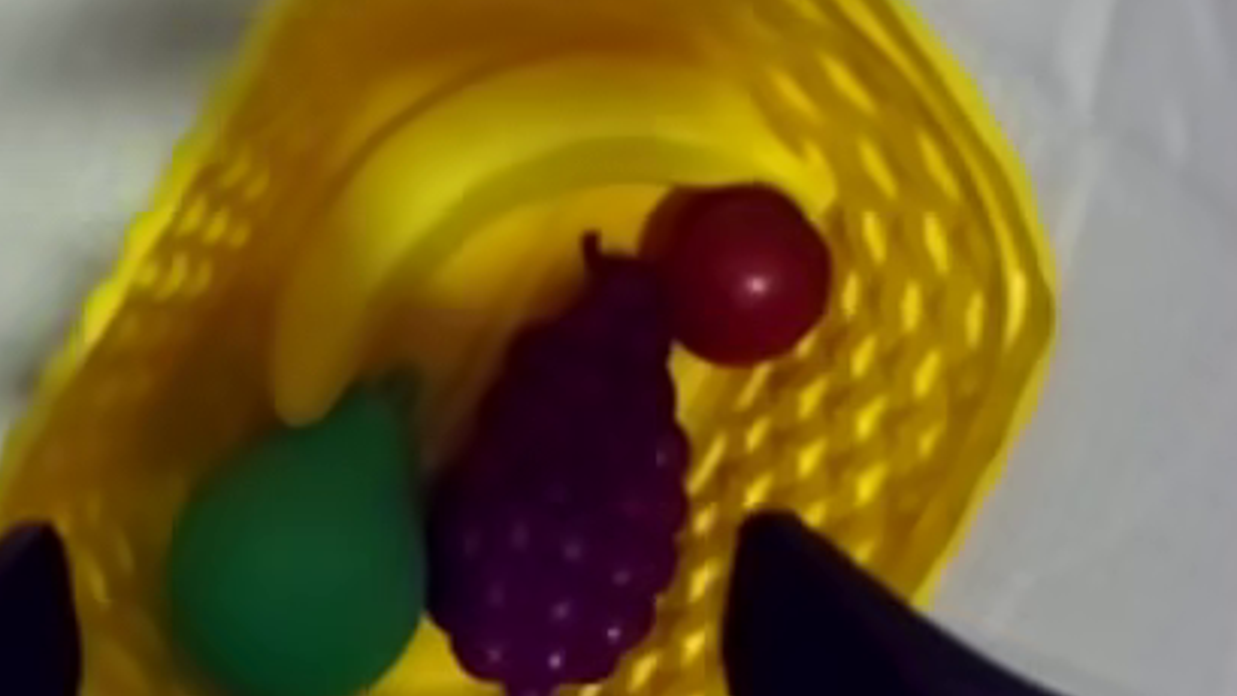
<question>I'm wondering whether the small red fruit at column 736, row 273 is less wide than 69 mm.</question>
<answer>yes</answer>
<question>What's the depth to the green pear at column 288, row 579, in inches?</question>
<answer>about 9.6 in</answer>
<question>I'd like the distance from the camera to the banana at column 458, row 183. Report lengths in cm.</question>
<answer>about 27.9 cm</answer>
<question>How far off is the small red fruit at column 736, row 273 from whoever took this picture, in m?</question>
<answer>about 0.284 m</answer>
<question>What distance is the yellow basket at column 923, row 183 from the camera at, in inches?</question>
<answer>about 10.0 in</answer>
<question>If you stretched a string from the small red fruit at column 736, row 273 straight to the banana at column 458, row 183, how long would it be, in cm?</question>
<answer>about 7.2 cm</answer>
